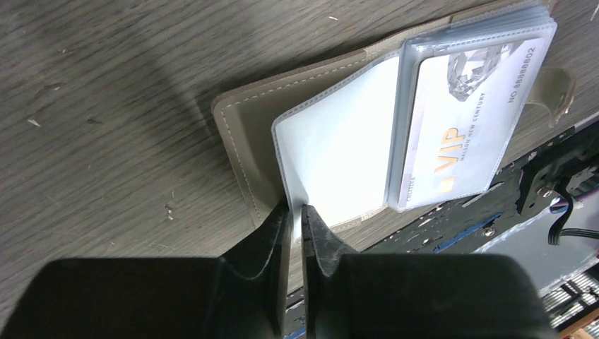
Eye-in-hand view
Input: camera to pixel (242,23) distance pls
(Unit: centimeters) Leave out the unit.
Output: 10
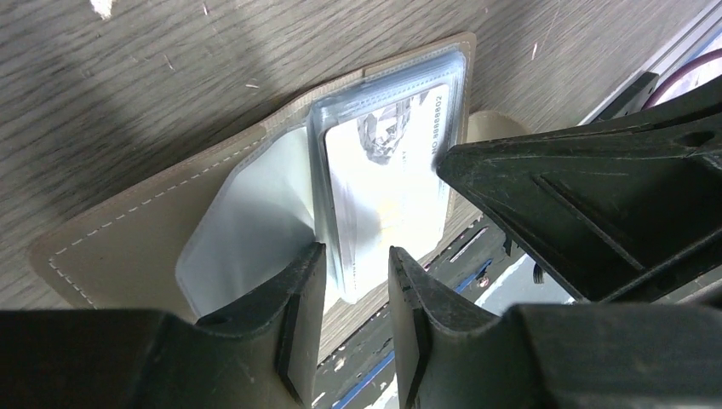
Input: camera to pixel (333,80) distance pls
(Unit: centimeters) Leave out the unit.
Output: 12
